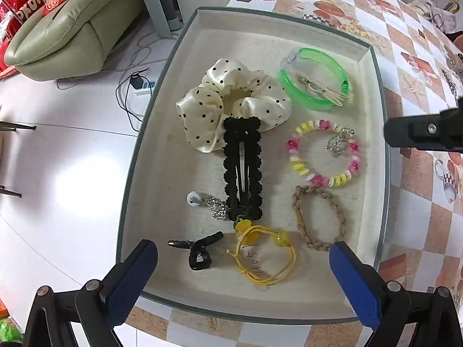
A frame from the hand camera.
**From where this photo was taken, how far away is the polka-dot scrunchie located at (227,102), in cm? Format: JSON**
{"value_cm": 16.2}

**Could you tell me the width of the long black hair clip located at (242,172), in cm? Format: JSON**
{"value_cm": 2.7}

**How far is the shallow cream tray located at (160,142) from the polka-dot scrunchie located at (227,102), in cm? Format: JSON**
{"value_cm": 7.1}

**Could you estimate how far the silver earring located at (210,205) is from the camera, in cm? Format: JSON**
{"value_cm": 16.8}

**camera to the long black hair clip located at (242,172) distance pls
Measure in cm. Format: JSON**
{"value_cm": 16.1}

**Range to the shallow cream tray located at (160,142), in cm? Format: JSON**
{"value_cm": 17.7}

